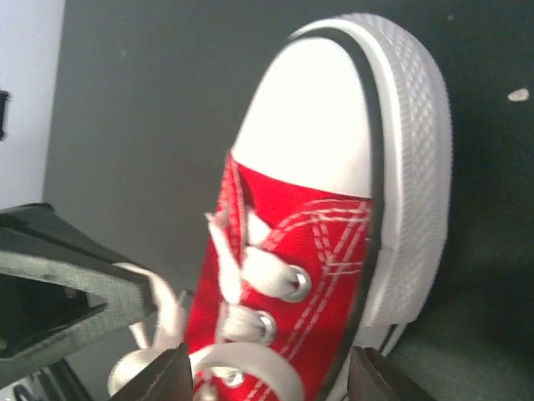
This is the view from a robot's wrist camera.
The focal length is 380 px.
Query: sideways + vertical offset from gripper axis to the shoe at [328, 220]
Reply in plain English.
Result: To center the shoe at [328, 220] on the tool axis, the gripper moves 0.015 m right and 0.033 m up.
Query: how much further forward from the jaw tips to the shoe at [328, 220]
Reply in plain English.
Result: To be level with the shoe at [328, 220], the gripper must still advance 0.018 m.
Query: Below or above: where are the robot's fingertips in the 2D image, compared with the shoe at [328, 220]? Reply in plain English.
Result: The robot's fingertips appear below the shoe at [328, 220] in the 2D image.
